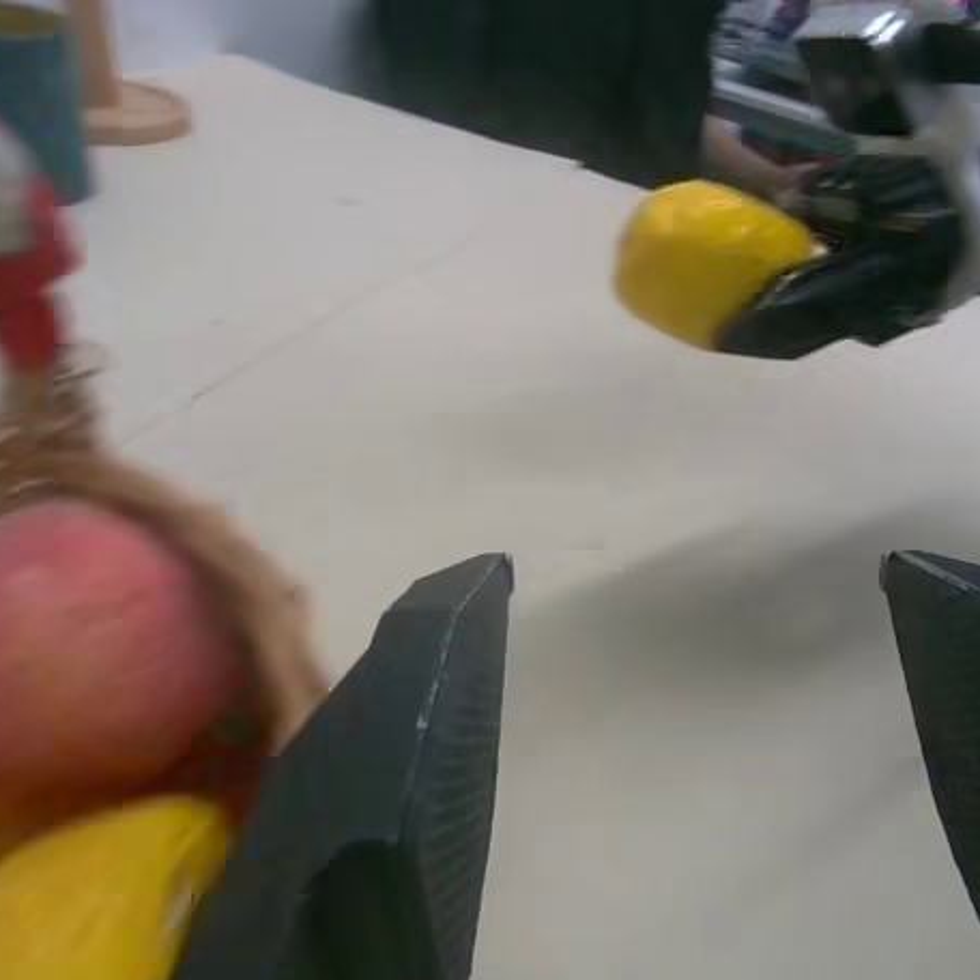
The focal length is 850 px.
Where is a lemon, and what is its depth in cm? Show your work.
Pixel: (708, 256)
Endpoints: (647, 194), (747, 301)
Size in the image = sqrt((747 - 647)**2 + (301 - 194)**2) = 146 px
Real size ~ 5.0 cm
Depth = focal length * real size / size in the image = 850 * 5.0 / 146 = 29.1 cm
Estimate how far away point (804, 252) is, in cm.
28.4
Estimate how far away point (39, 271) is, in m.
0.160
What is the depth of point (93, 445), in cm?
19.9
